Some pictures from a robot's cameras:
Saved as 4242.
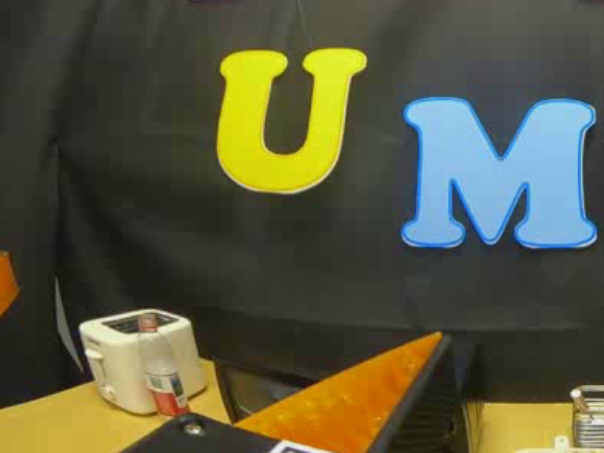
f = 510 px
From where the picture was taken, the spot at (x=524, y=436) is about 679 mm away.
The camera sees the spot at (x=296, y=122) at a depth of 948 mm.
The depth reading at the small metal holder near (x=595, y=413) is 596 mm.
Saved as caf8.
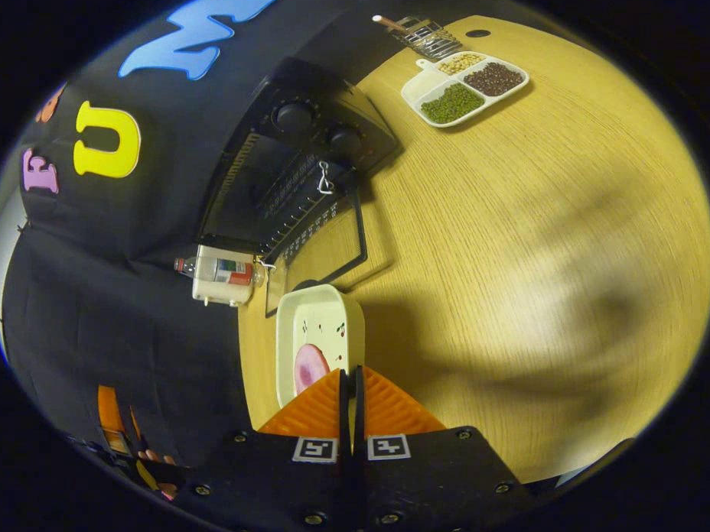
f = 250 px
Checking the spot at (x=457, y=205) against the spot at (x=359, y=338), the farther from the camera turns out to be the spot at (x=457, y=205).
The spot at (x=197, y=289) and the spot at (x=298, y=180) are 431 mm apart.
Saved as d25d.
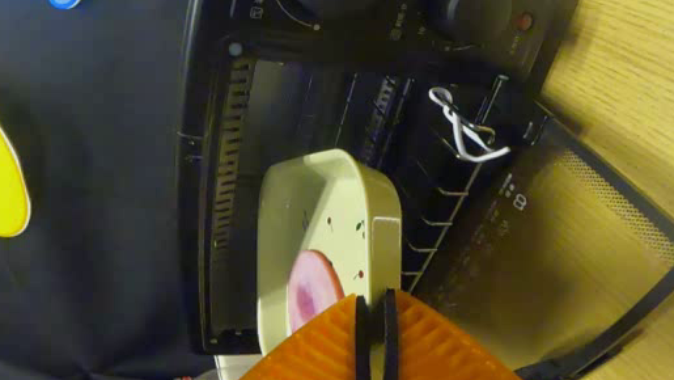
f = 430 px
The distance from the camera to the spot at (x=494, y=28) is 156 mm.
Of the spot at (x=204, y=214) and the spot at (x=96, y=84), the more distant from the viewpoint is the spot at (x=96, y=84).
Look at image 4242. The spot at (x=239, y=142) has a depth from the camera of 1006 mm.
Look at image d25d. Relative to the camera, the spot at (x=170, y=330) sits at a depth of 810 mm.
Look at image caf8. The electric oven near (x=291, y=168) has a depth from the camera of 363 mm.
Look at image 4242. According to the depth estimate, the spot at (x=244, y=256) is 1015 mm from the camera.
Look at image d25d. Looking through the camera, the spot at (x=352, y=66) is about 170 mm away.
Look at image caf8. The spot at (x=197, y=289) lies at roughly 544 mm from the camera.
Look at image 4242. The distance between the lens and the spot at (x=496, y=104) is 779 mm.
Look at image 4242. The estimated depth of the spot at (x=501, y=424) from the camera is 736 mm.
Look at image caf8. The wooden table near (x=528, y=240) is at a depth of 149 mm.
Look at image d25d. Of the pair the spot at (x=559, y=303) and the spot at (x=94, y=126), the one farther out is the spot at (x=94, y=126).
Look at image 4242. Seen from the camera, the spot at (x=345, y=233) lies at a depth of 910 mm.
